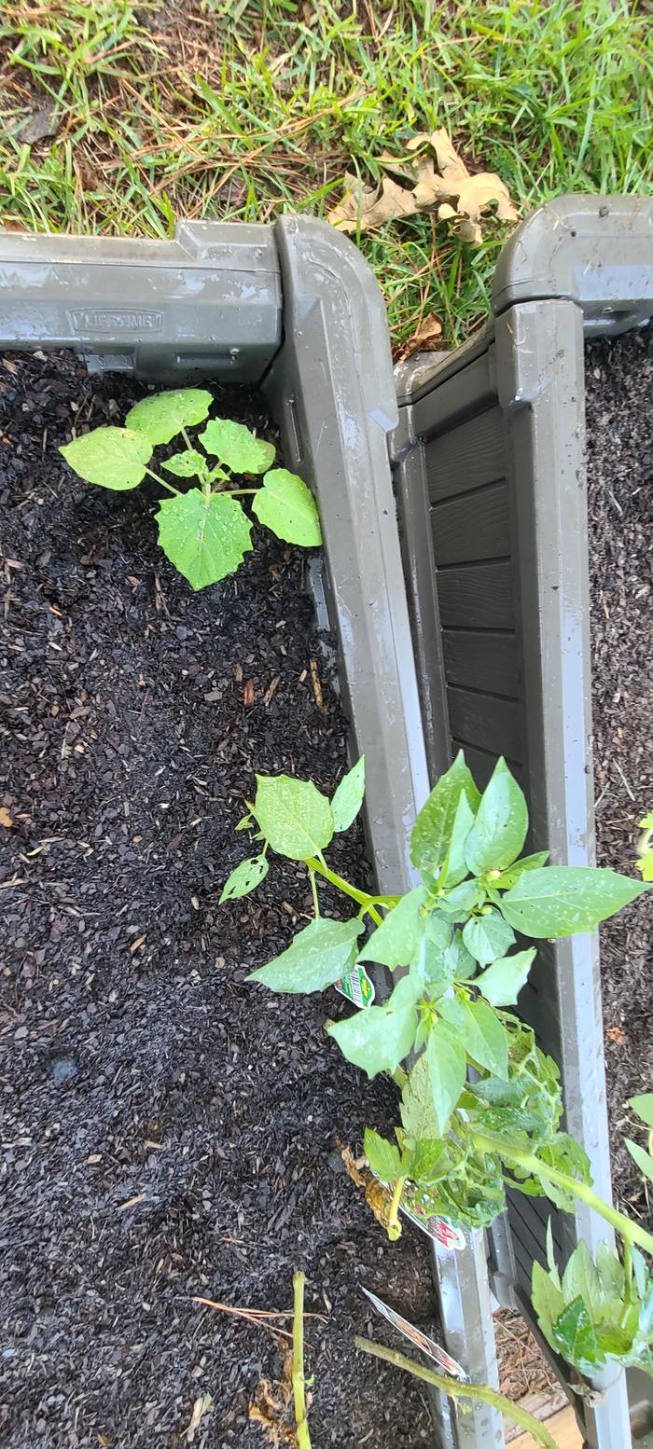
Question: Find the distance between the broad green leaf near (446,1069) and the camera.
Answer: 55.7 cm

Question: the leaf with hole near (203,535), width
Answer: 6.7 cm

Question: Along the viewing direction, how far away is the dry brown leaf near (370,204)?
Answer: 93.0 cm

